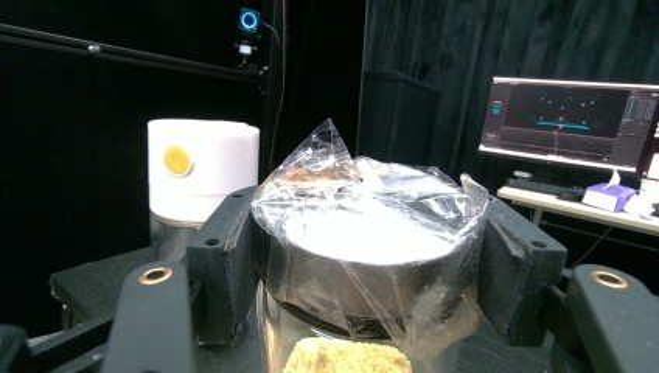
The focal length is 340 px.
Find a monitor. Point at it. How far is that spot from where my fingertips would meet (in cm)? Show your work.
Where the fingertips would meet: at (355, 206), depth ≈ 11.2 cm
Monitor: at (561, 122), depth ≈ 145.2 cm
Ahead = object depth - fingertip depth = 145.2 - 11.2 = 134.0 cm
Right of the fingertips ≈ 100.1 cm
Down from the fingertips ≈ -28.5 cm
Straight-line distance = √(ahead² + right² + down²) = √(134.0² + 100.1² + (-28.5)²) = 169.7 cm
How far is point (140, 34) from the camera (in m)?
1.041
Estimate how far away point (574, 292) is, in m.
0.061
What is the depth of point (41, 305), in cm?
100.0
